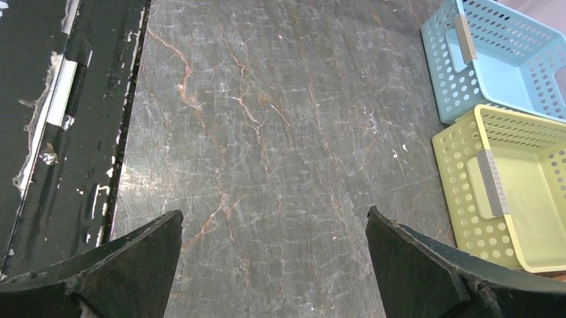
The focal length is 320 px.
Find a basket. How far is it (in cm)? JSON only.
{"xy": [502, 61], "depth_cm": 63.8}
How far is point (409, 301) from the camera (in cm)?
10.2
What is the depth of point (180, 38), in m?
0.363
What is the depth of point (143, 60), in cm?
33.6
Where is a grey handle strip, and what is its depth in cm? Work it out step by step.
Pixel: (497, 201)
Opposite edges: (483, 150), (501, 214)
Span in pixels = √((501 - 483)² + (214 - 150)²) = 66 px
Real span ≈ 7.8 cm
Distance = focal length × real span / span in pixels = 320 × 7.8 / 66 = 37.8 cm
